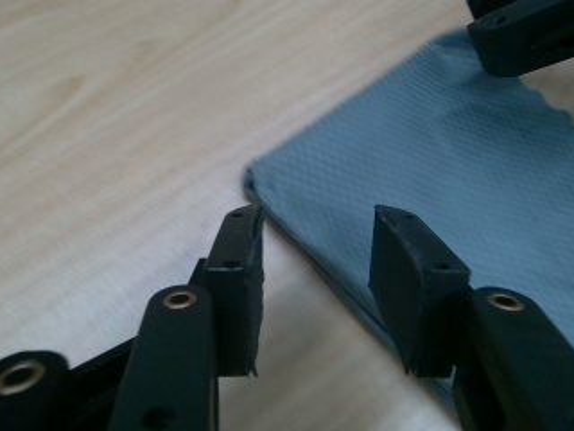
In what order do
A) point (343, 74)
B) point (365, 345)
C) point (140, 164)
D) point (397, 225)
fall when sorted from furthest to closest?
1. point (343, 74)
2. point (140, 164)
3. point (365, 345)
4. point (397, 225)

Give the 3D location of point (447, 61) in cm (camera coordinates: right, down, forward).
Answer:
(7.0, -6.7, 17.0)

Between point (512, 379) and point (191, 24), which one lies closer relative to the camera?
point (512, 379)

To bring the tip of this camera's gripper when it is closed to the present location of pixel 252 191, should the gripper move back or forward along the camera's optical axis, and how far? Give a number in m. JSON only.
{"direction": "forward", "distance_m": 0.029}

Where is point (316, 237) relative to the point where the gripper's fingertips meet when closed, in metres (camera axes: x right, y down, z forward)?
(0.002, 0.000, 0.018)

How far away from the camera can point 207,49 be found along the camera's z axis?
6.86 inches

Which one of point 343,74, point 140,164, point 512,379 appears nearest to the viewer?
point 512,379

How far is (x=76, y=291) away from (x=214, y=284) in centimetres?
7.6

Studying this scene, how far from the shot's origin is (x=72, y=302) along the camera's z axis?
0.123 metres

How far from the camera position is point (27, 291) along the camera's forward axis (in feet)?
0.406

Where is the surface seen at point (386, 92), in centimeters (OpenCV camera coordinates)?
(4.2, -5.2, 16.5)

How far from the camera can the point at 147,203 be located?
0.139 meters

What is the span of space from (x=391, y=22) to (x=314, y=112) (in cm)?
6.8

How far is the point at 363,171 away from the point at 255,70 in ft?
0.218

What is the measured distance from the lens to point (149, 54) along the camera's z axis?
0.172 m

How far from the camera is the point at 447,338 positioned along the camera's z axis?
74mm

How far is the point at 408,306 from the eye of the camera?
7.8cm

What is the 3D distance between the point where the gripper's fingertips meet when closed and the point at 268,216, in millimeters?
30

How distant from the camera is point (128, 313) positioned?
0.400ft

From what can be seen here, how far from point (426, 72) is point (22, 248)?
0.563ft

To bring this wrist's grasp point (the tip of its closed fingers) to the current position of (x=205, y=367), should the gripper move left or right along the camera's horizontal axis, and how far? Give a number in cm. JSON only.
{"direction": "left", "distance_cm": 1.9}

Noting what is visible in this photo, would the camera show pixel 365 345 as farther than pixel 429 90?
No

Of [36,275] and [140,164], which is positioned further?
[140,164]

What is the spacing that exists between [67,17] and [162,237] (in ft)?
0.418

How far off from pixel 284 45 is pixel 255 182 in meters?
0.074

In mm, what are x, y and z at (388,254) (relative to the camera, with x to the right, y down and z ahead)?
(23, 9, 88)

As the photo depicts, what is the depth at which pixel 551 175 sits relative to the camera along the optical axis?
5.86 inches
